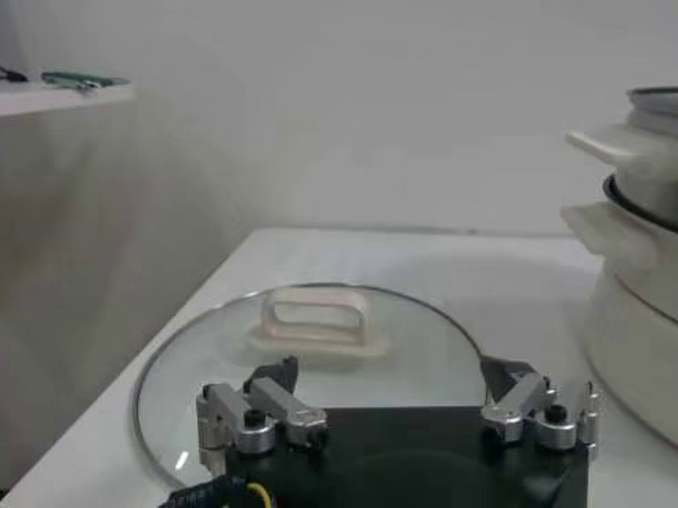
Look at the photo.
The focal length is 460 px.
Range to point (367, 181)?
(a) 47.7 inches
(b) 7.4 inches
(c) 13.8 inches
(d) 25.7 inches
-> d
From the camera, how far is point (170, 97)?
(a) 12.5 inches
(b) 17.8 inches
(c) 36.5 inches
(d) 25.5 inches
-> d
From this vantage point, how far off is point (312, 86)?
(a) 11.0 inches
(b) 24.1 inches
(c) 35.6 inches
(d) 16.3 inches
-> b
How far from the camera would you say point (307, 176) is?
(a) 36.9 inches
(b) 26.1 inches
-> b
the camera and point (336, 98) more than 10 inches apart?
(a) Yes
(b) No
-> a
